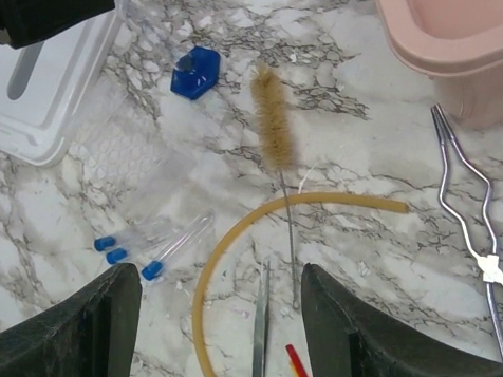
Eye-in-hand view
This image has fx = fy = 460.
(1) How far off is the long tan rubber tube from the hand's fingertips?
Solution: 22 cm
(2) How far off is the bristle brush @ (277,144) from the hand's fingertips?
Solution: 24 cm
